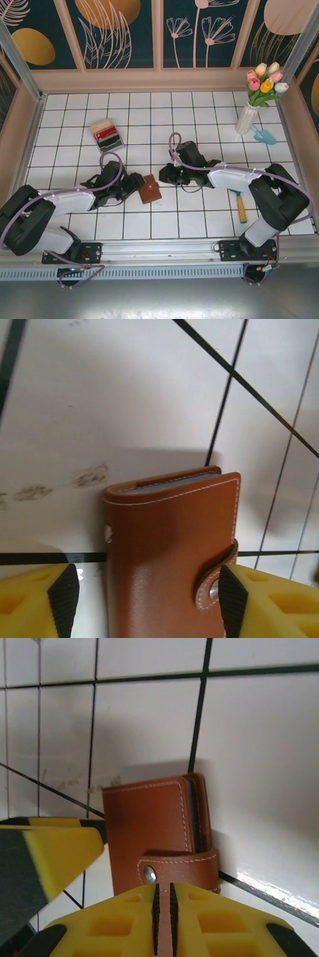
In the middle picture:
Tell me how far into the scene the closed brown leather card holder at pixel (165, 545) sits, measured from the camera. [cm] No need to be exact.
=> In camera coordinates, the closed brown leather card holder at pixel (165, 545) has a depth of 10 cm.
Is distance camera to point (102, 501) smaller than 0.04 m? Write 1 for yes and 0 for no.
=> 0
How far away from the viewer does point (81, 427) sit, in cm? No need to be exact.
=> From where the picture was taken, point (81, 427) is about 9 cm away.
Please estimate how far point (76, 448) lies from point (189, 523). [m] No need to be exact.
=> Measured point to point, point (76, 448) and point (189, 523) are 0.05 m apart.
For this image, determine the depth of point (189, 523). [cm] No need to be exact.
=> Looking through the camera, point (189, 523) is about 11 cm away.
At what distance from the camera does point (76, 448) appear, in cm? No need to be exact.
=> Point (76, 448) sits 9 cm from the camera.
